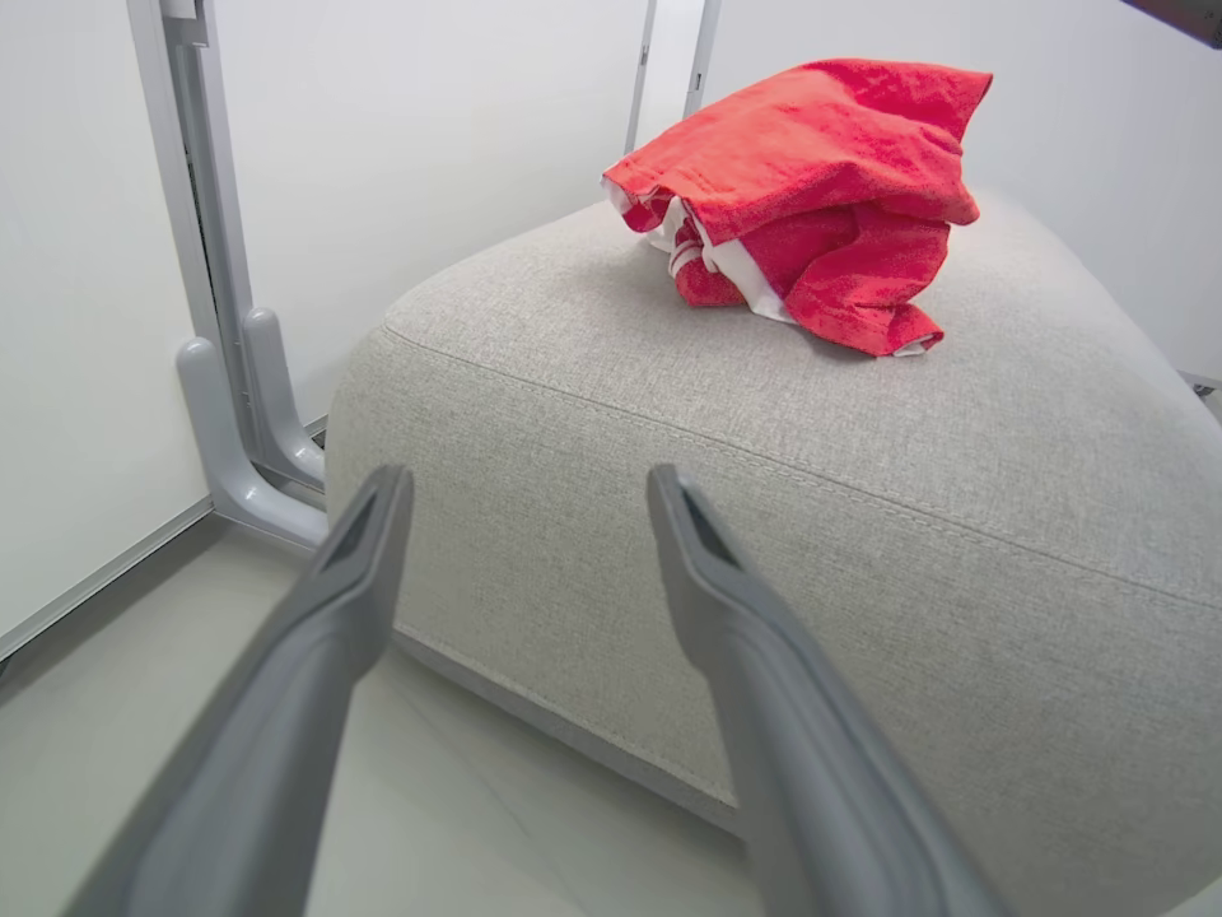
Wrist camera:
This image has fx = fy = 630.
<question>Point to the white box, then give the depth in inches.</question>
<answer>I can't tell, because I don't see any white box.</answer>
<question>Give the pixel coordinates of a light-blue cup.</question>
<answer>I can't answer that: there isn't a light-blue cup in the photo.</answer>
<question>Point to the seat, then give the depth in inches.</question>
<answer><884, 508>, 11.0 inches</answer>
